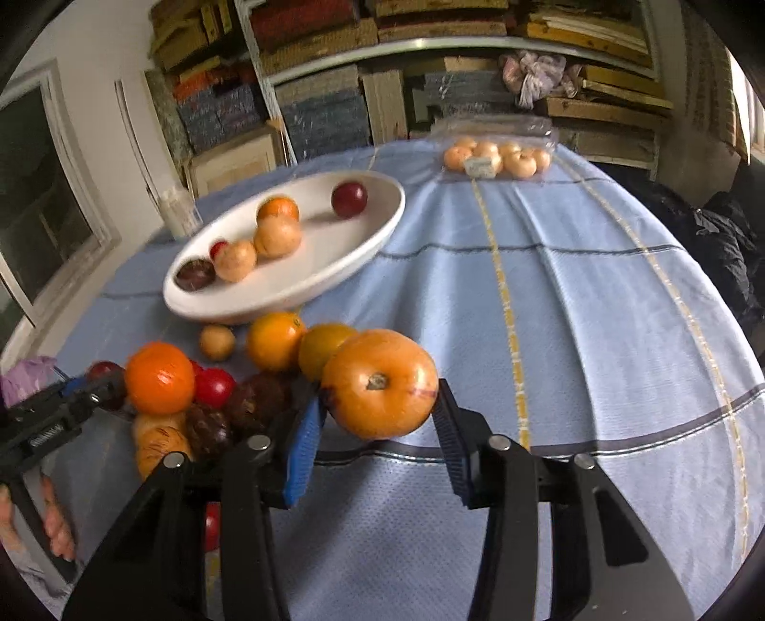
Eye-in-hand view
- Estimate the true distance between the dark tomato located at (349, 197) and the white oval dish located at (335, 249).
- ~6.1 centimetres
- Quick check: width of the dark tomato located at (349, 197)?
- ~3.7 centimetres
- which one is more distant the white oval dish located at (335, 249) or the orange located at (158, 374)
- the white oval dish
